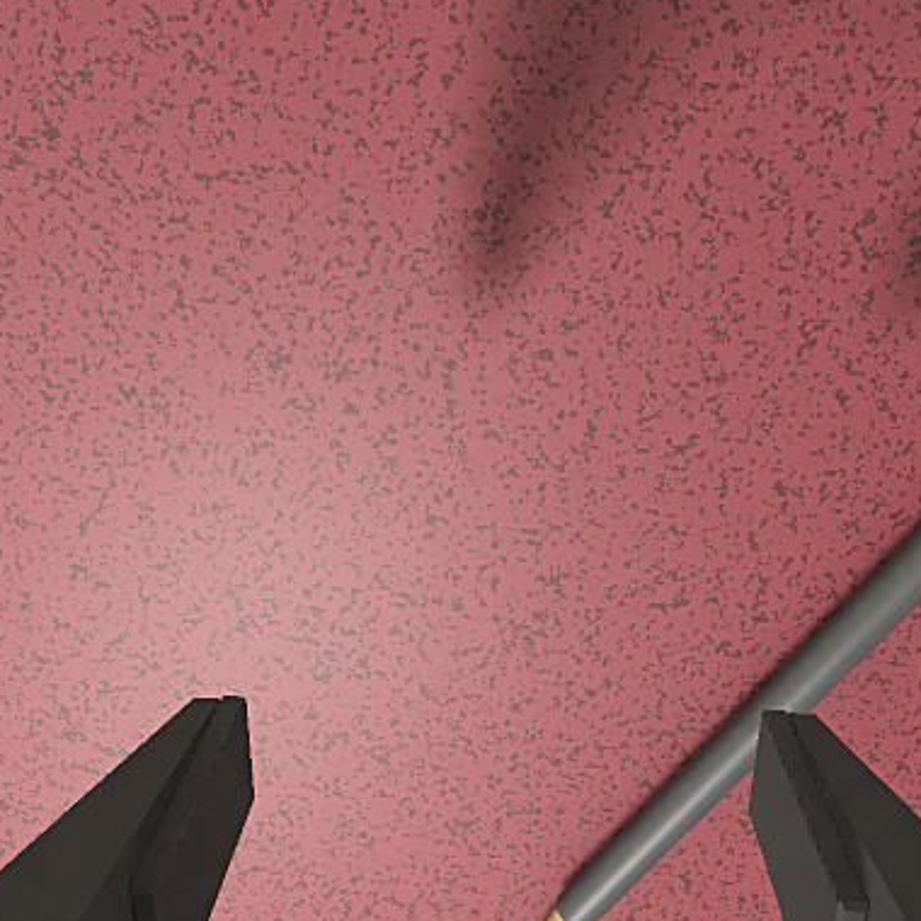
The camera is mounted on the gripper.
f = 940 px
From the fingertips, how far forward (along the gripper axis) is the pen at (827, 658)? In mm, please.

Roughly 56 mm.

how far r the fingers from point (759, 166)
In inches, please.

Roughly 3.6 in.

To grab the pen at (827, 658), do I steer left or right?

I'm going with right.

